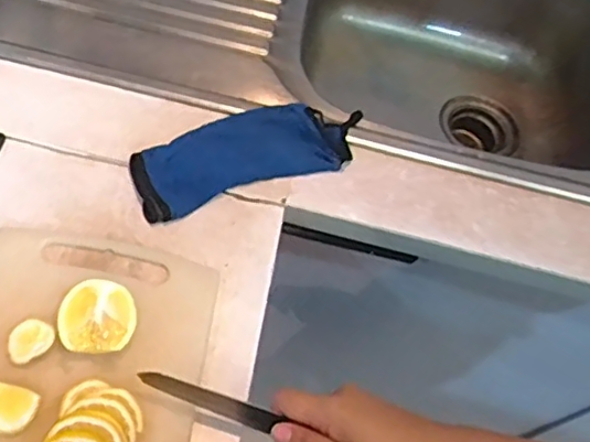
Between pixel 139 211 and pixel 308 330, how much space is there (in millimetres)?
417

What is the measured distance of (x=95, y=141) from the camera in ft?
2.134

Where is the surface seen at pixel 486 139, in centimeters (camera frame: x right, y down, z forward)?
(28.2, -12.6, 101.4)

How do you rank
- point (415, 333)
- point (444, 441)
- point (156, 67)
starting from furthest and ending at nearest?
1. point (415, 333)
2. point (156, 67)
3. point (444, 441)

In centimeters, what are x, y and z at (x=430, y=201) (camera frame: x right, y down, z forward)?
(13.4, -2.3, 68.7)

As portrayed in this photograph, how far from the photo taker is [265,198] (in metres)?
0.655

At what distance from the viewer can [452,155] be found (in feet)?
2.357

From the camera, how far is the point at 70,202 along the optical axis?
1.993 feet

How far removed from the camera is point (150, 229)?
611 mm

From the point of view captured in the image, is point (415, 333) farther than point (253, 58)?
Yes

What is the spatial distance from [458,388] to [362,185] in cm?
51.3

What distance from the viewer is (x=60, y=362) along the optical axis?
53.4cm

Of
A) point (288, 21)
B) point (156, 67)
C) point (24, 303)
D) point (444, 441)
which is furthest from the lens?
point (288, 21)

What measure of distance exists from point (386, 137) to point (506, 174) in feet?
0.423

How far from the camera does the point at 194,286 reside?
59.8cm

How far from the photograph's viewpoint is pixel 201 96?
0.690m

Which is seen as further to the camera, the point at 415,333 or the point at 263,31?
the point at 415,333

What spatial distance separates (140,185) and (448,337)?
487 millimetres

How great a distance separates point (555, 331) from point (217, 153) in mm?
475

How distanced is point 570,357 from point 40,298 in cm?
67.9

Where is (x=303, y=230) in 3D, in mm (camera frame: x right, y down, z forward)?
(7, 8, 684)

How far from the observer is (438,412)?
113.5 cm

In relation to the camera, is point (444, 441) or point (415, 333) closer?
point (444, 441)
